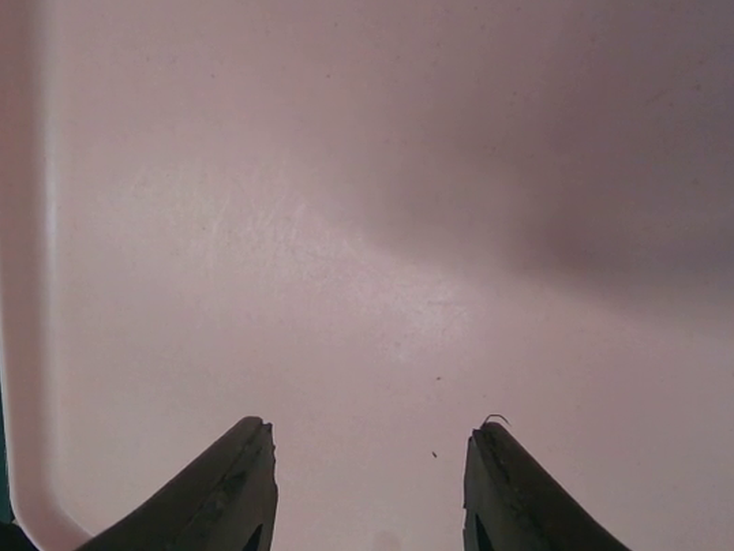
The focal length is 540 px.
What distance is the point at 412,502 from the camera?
0.526ft

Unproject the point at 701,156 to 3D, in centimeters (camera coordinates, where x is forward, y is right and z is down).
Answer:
(10.0, 6.4, -2.3)

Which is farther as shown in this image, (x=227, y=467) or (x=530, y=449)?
(x=530, y=449)

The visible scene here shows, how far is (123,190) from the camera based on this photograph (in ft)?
0.448

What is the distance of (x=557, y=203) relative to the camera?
0.111 m

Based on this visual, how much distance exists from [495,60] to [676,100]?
0.112 ft

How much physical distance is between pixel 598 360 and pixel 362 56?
86 millimetres

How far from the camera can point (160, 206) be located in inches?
5.36

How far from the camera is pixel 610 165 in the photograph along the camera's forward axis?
105mm

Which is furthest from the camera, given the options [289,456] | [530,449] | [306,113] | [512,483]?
[289,456]

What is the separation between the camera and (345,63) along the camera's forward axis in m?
0.109

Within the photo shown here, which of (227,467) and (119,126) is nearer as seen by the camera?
(227,467)

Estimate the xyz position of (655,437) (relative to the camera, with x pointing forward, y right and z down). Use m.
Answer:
(0.129, 0.070, 0.039)

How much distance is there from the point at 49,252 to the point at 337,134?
9.4 cm

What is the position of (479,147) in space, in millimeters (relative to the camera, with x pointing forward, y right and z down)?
(110, 23, -26)

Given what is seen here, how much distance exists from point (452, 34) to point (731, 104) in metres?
0.053

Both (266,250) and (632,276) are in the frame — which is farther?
(266,250)

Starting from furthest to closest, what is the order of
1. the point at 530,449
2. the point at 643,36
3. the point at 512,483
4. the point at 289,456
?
the point at 289,456 > the point at 530,449 > the point at 643,36 > the point at 512,483

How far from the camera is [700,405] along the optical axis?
12.3cm

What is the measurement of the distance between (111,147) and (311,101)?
55 millimetres

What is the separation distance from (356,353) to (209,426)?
0.060 metres

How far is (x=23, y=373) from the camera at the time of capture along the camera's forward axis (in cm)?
16.8

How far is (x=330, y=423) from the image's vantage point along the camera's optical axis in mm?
155
